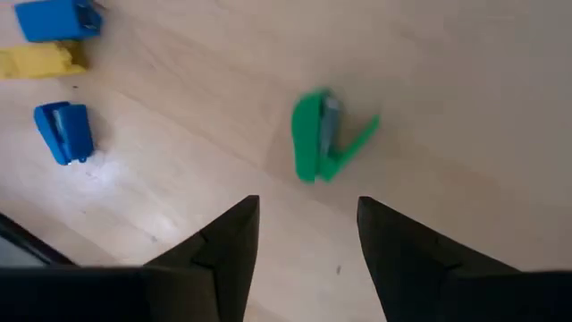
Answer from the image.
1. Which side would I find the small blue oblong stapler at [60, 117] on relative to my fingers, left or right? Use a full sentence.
Relative to the end effector, the small blue oblong stapler at [60, 117] falls on the left.
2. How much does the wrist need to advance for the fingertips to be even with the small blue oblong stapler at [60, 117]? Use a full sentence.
Measured along the approach axis, the fingertips are short of the small blue oblong stapler at [60, 117] by 75 mm.
